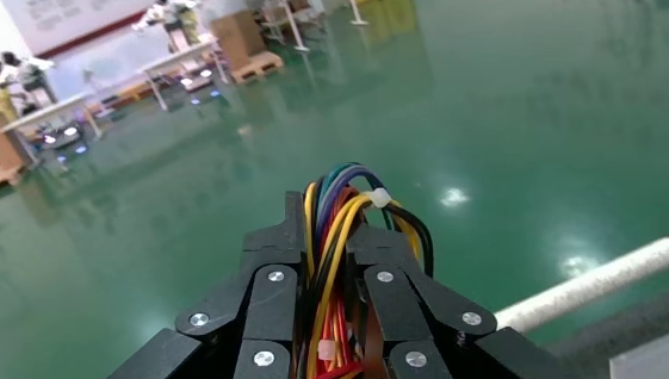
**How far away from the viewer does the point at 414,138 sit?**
3.560 meters

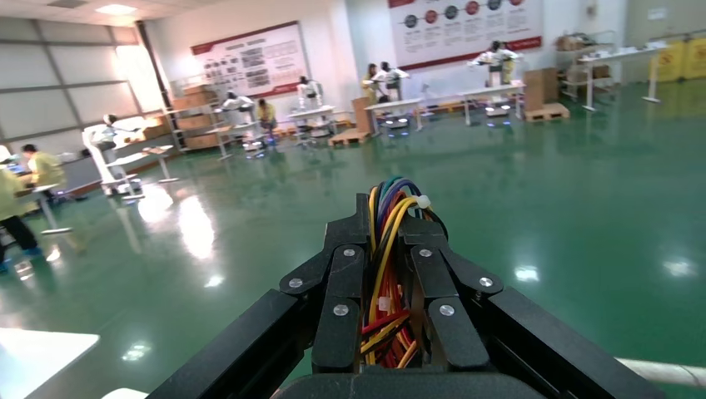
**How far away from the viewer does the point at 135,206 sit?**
5.715 meters

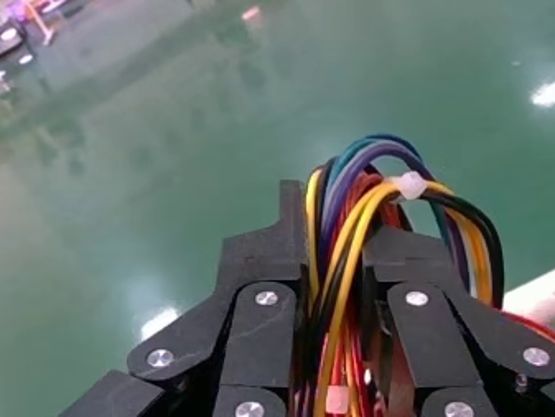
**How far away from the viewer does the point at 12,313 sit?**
2.786 meters

